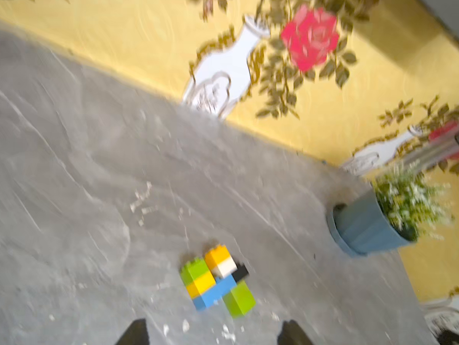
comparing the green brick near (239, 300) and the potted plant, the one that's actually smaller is the green brick.
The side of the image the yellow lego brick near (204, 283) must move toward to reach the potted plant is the right.
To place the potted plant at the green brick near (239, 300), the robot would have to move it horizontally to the left in the image.
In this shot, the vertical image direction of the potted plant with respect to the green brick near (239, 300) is up.
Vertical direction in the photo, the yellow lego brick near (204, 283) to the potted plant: up.
